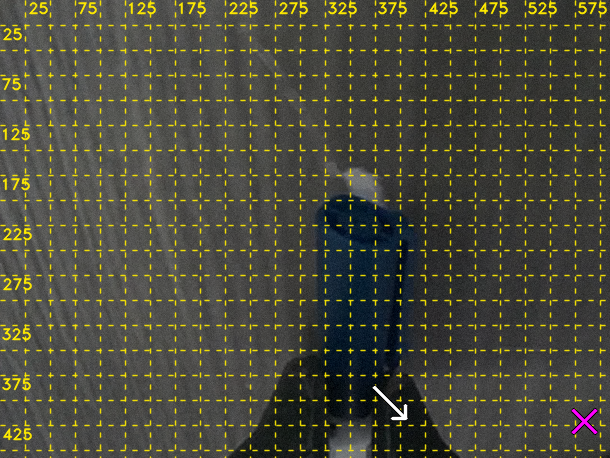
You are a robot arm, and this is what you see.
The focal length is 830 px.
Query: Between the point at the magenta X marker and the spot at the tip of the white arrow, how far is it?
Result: ~59 millimeters
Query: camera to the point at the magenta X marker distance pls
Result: ~157 millimeters
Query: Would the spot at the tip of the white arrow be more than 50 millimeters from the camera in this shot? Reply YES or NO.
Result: YES
